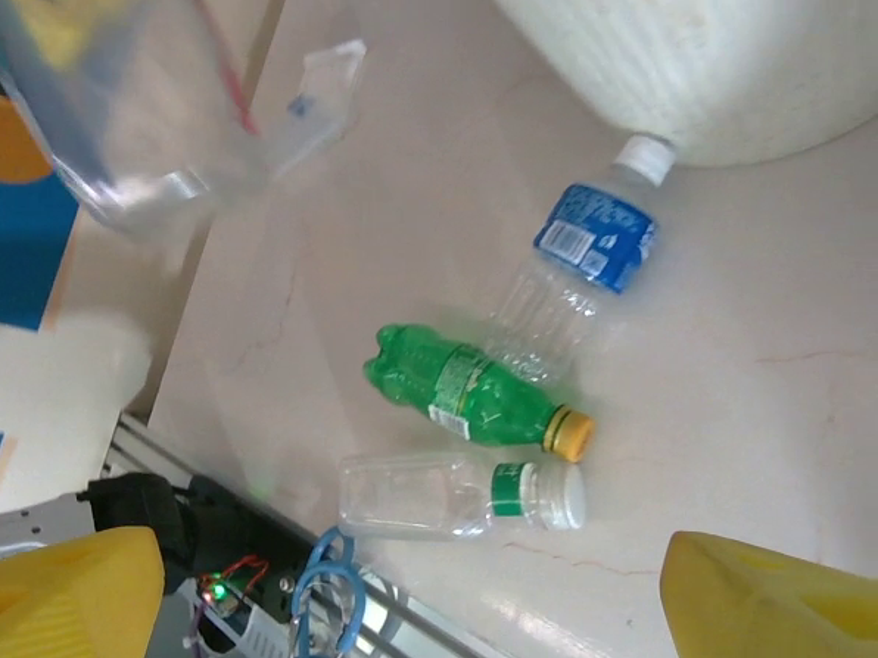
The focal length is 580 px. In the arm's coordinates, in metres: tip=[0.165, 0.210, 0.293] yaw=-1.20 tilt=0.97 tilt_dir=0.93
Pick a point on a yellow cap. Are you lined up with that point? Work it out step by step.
Yellow cap: at (569, 434)
Going straight down, the gripper lands at: (732, 544)
Offset right in the picture ≈ -0.072 m
Offset up in the picture ≈ 0.060 m
Picture right, in the arm's axes = (cos(yaw), sin(yaw)) = (cos(-1.20), sin(-1.20)) = (0.362, -0.932)
Picture up, in the arm's axes = (-sin(yaw), cos(yaw)) = (0.932, 0.362)
Move = offset right · picture right + offset up · picture up = -0.072 · (0.362, -0.932) + 0.060 · (0.932, 0.362) = (0.030, 0.089) m
Goal = tip + move = (0.165, 0.210) + (0.030, 0.089) = (0.195, 0.299) m
Distance to move = √(0.030² + 0.089²) = 0.094 m
Lined up (within 0.02 m)? 0.094 ≥ 0.02, so no
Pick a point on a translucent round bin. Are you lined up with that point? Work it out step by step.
Translucent round bin: at (703, 72)
Going straight down, the gripper lands at: (732, 544)
Offset right in the picture ≈ 0.036 m (measured parallel to the ground, though from here the point appears left of the landing spot)
Offset up in the picture ≈ 0.206 m
Picture right, in the arm's axes = (cos(yaw), sin(yaw)) = (cos(-1.20), sin(-1.20)) = (0.362, -0.932)
Picture up, in the arm's axes = (-sin(yaw), cos(yaw)) = (0.932, 0.362)
Move = offset right · picture right + offset up · picture up = 0.036 · (0.362, -0.932) + 0.206 · (0.932, 0.362) = (0.205, 0.041) m
Goal = tip + move = (0.165, 0.210) + (0.205, 0.041) = (0.370, 0.251) m
Distance to move = √(0.205² + 0.041²) = 0.209 m
Lined up (within 0.02 m)? 0.209 ≥ 0.02, so no
